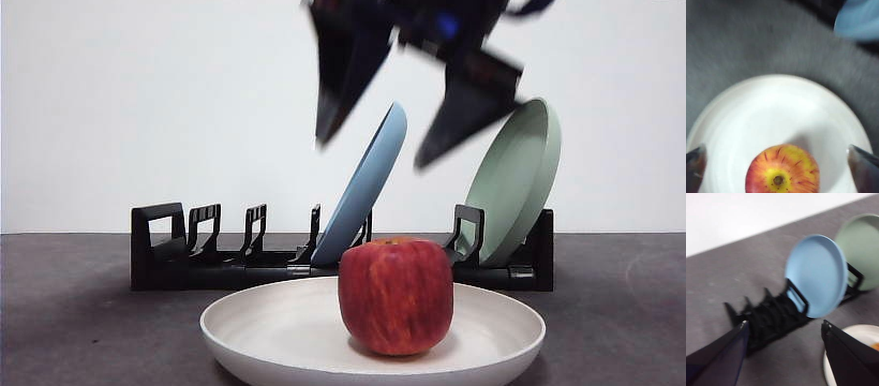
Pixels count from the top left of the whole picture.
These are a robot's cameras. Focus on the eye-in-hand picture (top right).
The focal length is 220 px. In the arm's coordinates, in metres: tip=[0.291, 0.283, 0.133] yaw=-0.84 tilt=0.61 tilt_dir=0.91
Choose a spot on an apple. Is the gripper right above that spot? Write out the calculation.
Apple: at (782, 186)
Where the gripper would land: (785, 154)
Offset right in the picture ≈ -0.003 m
Offset up in the picture ≈ -0.027 m
Picture right, in the arm's axes = (cos(yaw), sin(yaw)) = (cos(-0.84), sin(-0.84)) = (0.667, -0.745)
Picture up, in the arm's axes = (-sin(yaw), cos(yaw)) = (0.745, 0.667)
Move = offset right × picture right + offset up × picture up = -0.003 × (0.667, -0.745) + (-0.027) × (0.745, 0.667) = (-0.022, -0.016) m
Goal = tip + move = (0.291, 0.283) + (-0.022, -0.016) = (0.269, 0.267) m
Length of the move = √((-0.022)² + (-0.016)²) = 0.027 m
Lined up (within 0.02 m)? 0.027 ≥ 0.02, so no
